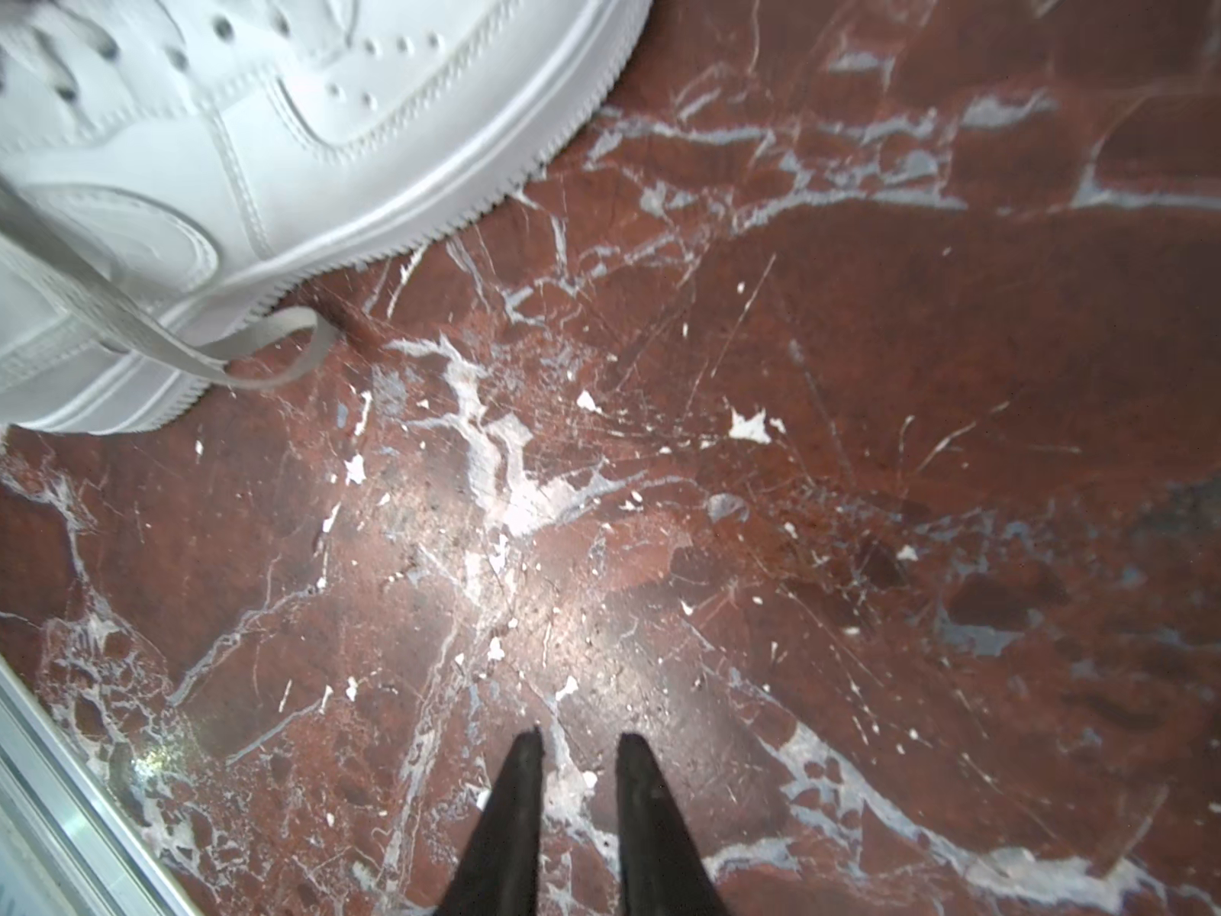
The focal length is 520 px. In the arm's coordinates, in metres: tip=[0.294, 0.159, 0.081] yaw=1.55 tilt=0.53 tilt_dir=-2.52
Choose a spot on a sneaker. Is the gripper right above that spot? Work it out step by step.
Sneaker: at (177, 158)
Spot straight below the gripper: (645, 619)
Gap right in the picture ≈ -0.098 m
Gap up in the picture ≈ 0.117 m
Picture right, in the arm's axes = (cos(yaw), sin(yaw)) = (cos(1.55), sin(1.55)) = (0.021, 1.000)
Picture up, in the arm's axes = (-sin(yaw), cos(yaw)) = (-1.000, 0.021)
Move = gap right · picture right + gap up · picture up = -0.098 · (0.021, 1.000) + 0.117 · (-1.000, 0.021) = (-0.119, -0.096) m
Target = tip + move = (0.294, 0.159) + (-0.119, -0.096) = (0.175, 0.063) m
Distance to move = √((-0.119)² + (-0.096)²) = 0.153 m
Lined up (within 0.02 m)? 0.153 ≥ 0.02, so no
